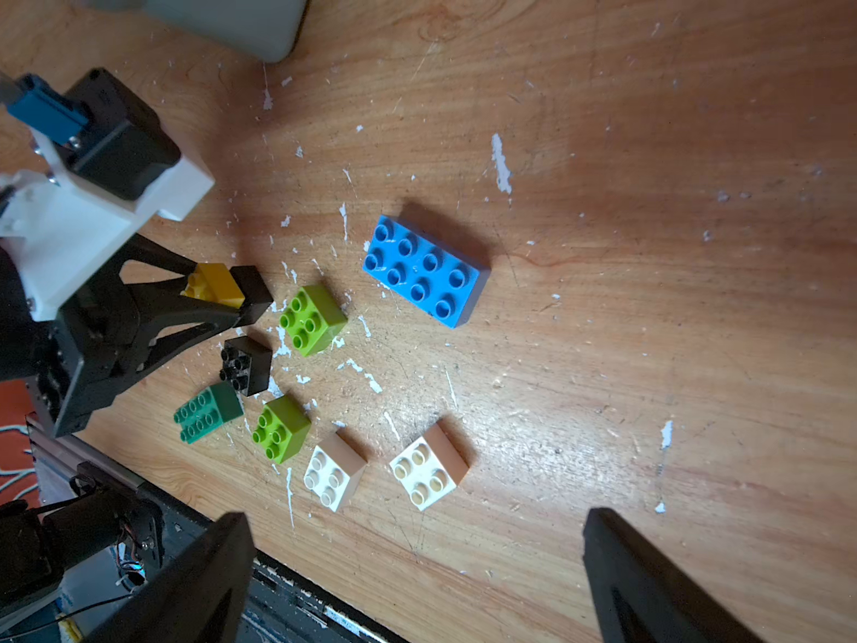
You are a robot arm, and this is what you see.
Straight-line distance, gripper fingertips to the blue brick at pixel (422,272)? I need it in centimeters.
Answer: 12.1 centimeters in a straight line.
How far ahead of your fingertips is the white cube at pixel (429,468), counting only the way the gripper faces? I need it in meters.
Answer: It's 0.088 meters.
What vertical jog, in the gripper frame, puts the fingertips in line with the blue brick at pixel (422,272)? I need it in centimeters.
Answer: Shift 2.3 centimeters up.
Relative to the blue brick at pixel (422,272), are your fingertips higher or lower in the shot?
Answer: The fingertips are lower in the shot.
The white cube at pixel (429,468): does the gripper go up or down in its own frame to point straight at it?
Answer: The gripper should go down.
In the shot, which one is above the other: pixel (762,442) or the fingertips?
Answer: Pixel (762,442) appears above the fingertips in the shot.
